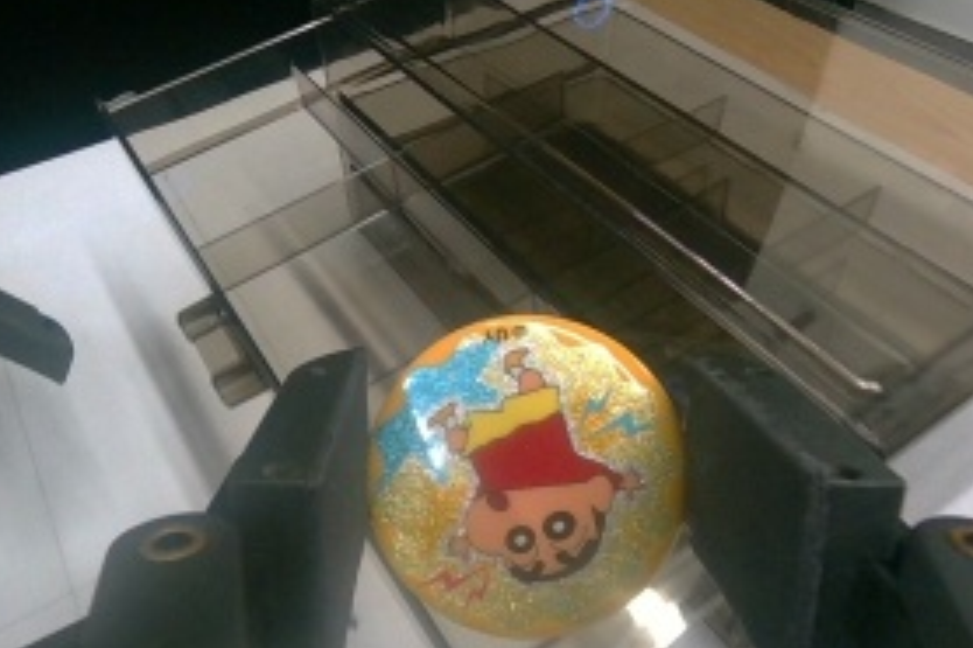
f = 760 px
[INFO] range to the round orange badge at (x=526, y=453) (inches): 3.3
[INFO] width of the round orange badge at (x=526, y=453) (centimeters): 3.6
